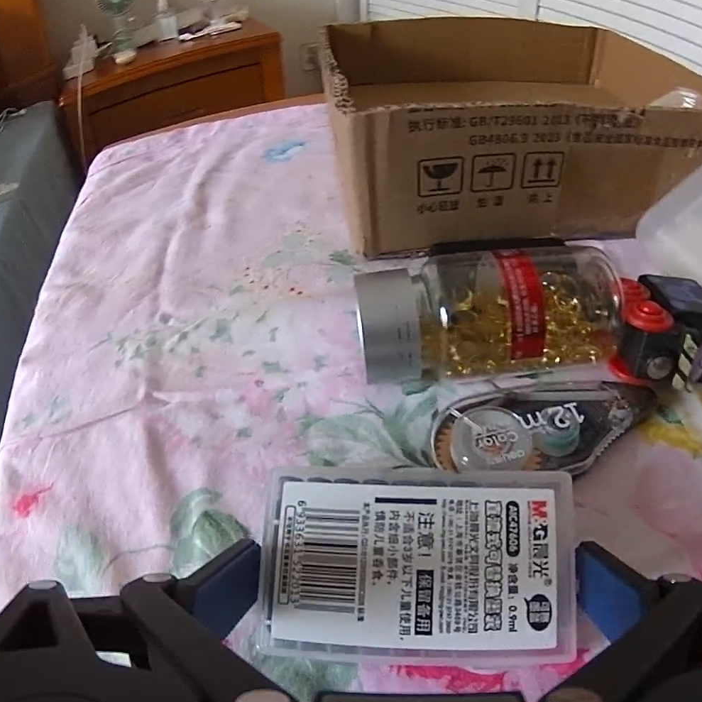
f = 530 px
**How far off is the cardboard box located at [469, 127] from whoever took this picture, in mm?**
194 mm

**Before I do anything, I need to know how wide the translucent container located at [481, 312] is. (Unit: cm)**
4.3 cm

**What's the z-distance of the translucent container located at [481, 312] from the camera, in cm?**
16.8 cm

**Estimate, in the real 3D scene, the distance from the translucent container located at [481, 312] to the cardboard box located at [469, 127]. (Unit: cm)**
9.0 cm

